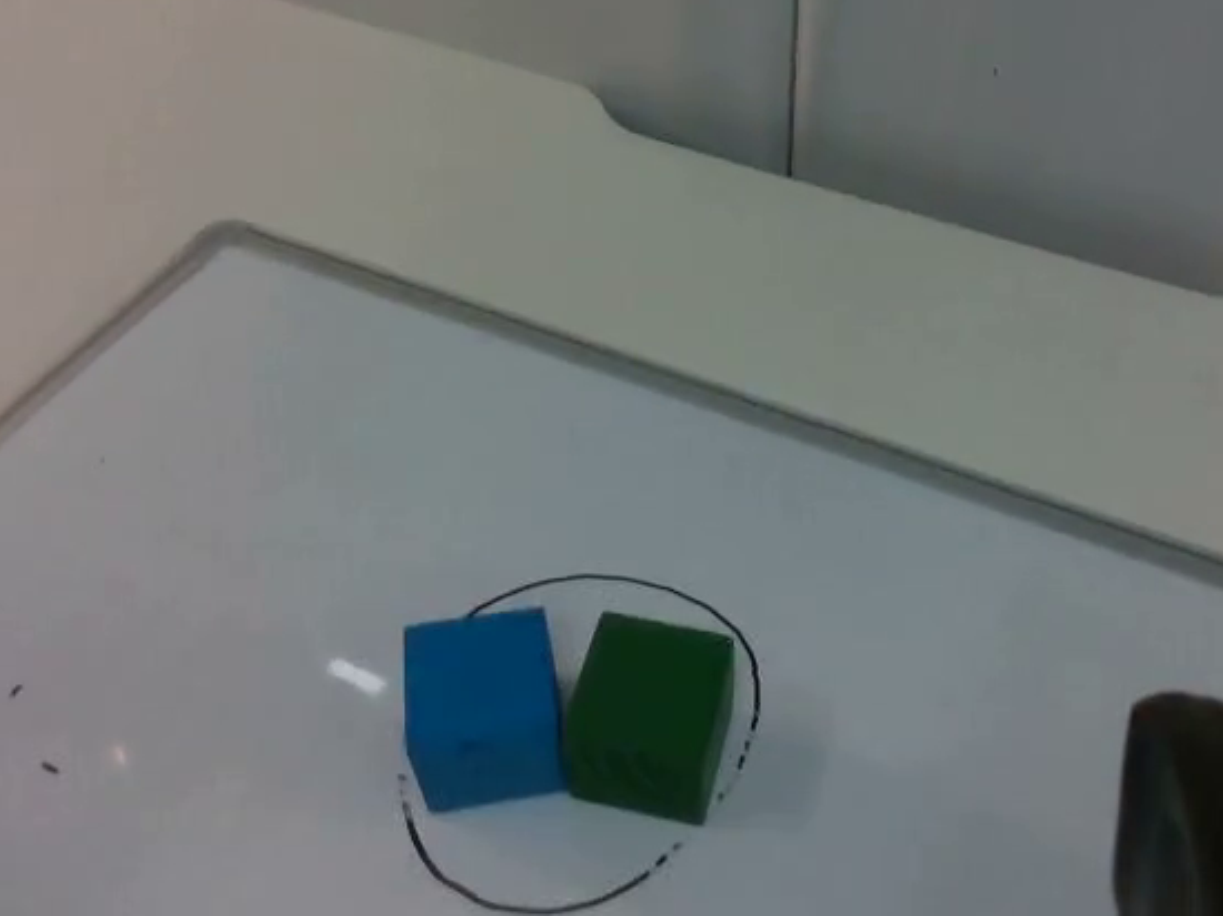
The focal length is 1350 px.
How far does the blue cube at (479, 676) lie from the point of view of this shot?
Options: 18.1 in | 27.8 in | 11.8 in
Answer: 18.1 in
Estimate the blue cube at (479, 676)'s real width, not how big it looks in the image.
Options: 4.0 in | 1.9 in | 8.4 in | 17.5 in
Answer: 1.9 in
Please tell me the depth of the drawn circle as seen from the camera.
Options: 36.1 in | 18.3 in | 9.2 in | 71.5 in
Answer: 18.3 in
